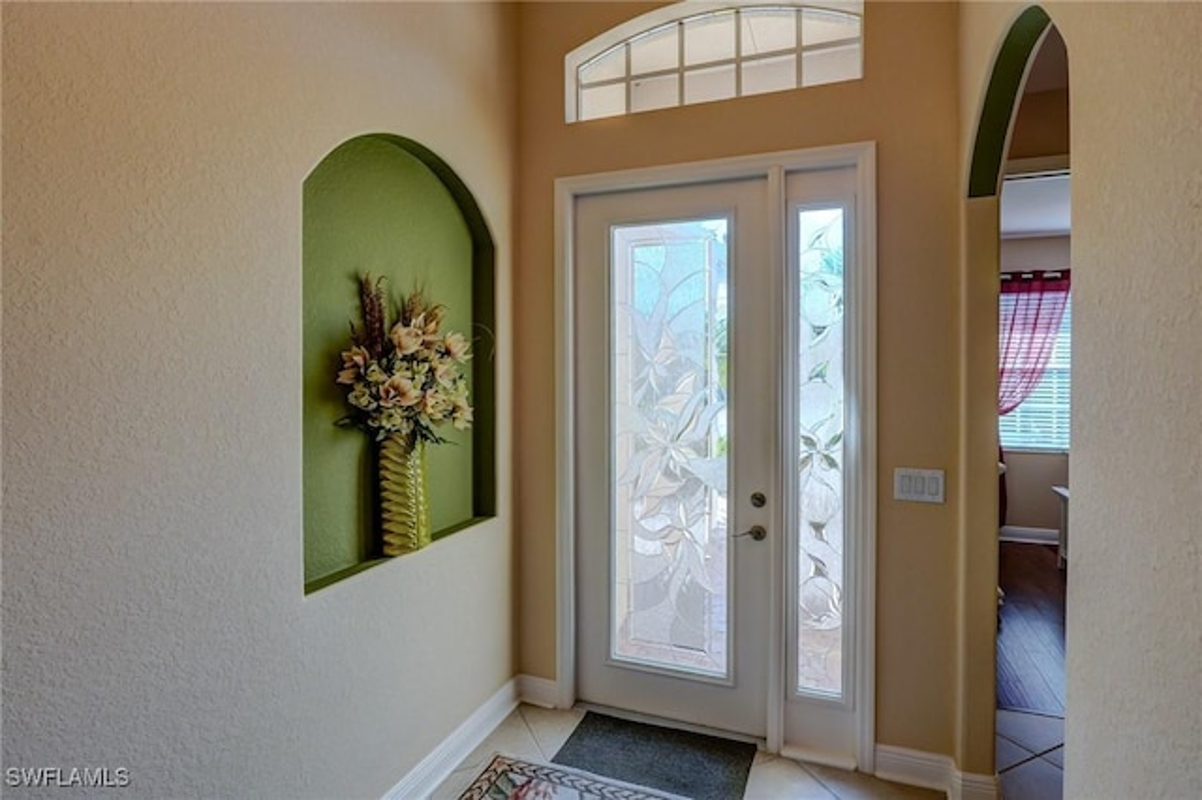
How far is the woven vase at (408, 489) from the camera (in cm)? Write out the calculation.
Endpoints: (397, 437), (405, 554)
Real span ≈ 38.9 cm
Span in the image = √((405 - 397)² + (554 - 437)²) = 117 px
Focal length ≈ 610 px
Depth = focal length × real span / span in the image = 610 × 38.9 / 117 = 202.8 cm
